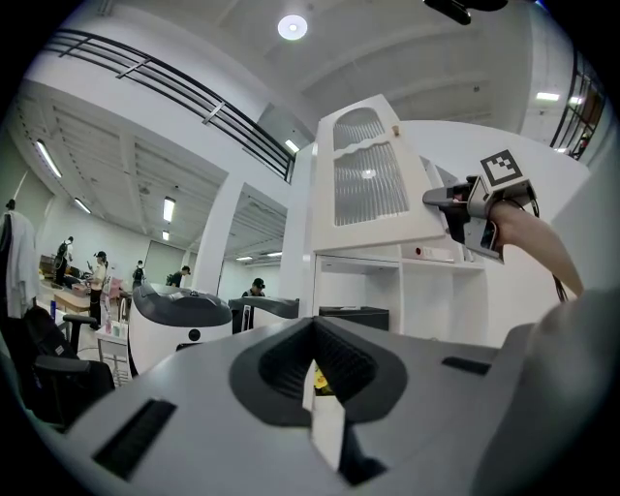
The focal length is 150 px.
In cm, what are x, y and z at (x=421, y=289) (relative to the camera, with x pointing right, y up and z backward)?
(72.2, -26.6, -80.5)

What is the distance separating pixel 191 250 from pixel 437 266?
658.4cm

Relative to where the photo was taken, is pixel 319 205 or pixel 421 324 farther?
pixel 421 324

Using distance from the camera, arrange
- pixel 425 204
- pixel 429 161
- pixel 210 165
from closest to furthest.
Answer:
pixel 425 204 < pixel 429 161 < pixel 210 165

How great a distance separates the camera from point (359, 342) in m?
0.068

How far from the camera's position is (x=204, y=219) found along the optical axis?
2.880 meters

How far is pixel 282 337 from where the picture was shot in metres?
0.076

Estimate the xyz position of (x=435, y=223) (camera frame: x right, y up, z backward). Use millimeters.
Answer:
(230, 47, -222)

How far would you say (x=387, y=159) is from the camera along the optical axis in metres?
0.321

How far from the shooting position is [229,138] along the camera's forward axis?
63.98 inches

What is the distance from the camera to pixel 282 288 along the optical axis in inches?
72.32

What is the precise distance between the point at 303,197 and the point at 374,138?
69.05 inches

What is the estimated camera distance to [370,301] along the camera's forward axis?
0.537 m

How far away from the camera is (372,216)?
1.013 ft

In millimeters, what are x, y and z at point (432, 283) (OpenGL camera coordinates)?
(818, -235, -807)

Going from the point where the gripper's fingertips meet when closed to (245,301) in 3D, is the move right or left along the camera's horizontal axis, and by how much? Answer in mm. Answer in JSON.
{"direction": "left", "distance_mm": 524}

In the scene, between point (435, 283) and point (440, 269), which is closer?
point (440, 269)

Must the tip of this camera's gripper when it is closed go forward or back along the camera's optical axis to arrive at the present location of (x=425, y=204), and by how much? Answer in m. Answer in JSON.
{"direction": "forward", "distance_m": 0.131}

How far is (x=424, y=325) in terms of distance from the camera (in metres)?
0.708

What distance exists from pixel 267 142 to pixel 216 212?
70.52 inches

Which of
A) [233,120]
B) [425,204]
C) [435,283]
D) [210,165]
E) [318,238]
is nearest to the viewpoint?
[425,204]

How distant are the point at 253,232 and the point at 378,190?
3.698 meters

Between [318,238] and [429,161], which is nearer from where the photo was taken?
[318,238]

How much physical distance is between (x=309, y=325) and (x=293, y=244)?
1836mm

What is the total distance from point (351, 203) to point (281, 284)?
1.694 meters

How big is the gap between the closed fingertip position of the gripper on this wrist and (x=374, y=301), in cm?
48.8

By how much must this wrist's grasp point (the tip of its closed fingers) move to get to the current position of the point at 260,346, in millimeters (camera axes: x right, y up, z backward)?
(-34, 3, 45)
